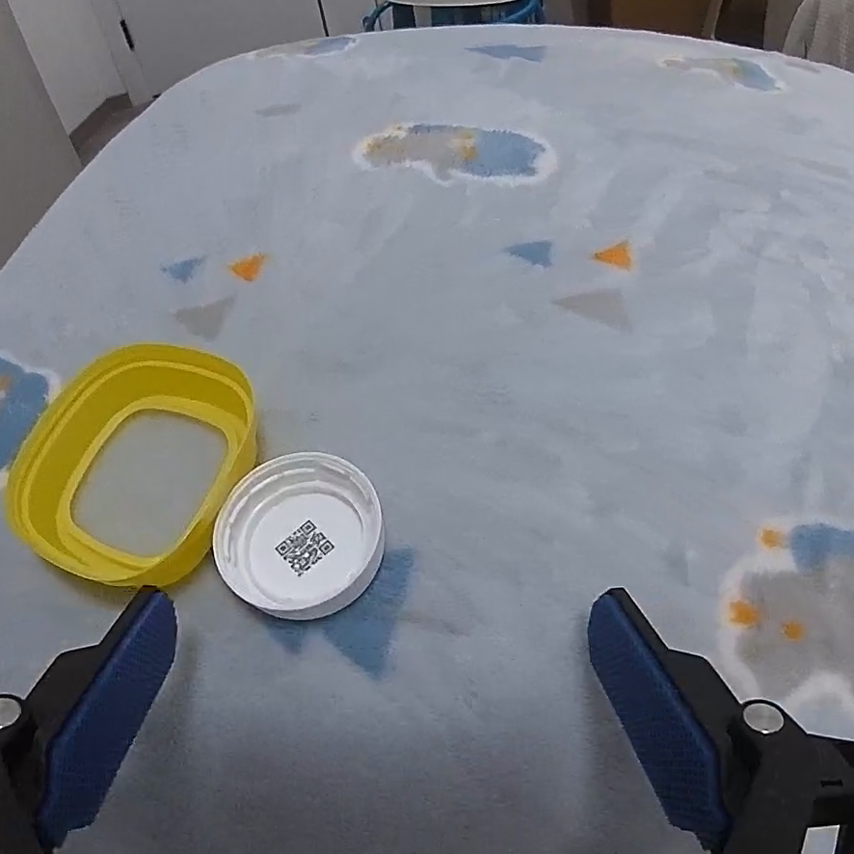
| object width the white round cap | 4 centimetres. |
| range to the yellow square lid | 16 centimetres. |
